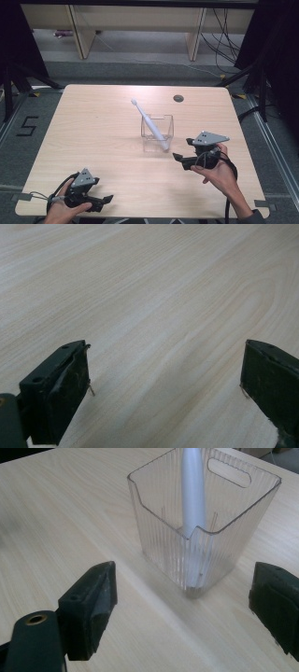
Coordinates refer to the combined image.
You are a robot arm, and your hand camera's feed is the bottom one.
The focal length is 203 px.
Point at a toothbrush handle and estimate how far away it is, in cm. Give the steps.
Pixel: (191, 486)
Endpoints: (182, 493), (204, 492)
Size in the image = sqrt((204 - 182)**2 + (493 - 492)**2) = 22 px
True size ~ 2.2 cm
Depth = focal length * true size / size in the image = 203 * 2.2 / 22 = 20.3 cm
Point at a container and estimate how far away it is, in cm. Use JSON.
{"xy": [201, 537], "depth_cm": 14.9}
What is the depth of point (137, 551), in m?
0.272
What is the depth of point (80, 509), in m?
0.327
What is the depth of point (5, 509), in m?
0.326
